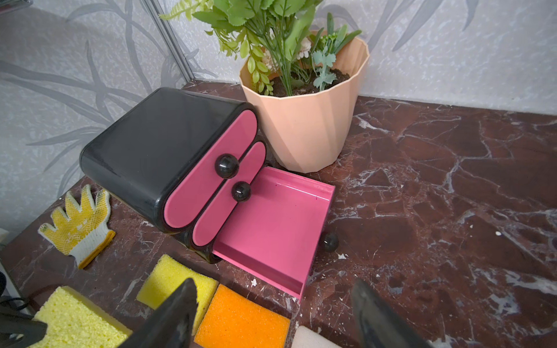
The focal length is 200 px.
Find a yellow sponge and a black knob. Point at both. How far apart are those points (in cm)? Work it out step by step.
Yellow sponge: pixel (169, 274), depth ≈ 32.2 cm
Black knob: pixel (227, 164), depth ≈ 24.1 cm
Difference in the image plane ≈ 20.0 cm
Depth difference = 32.2 - 24.1 = 8.1 cm
Distance = √(difference in the image plane² + depth difference²) = √(20.0² + 8.1²) = 21.6 cm
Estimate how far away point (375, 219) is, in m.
0.326
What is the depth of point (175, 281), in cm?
31.4
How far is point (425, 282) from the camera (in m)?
0.265
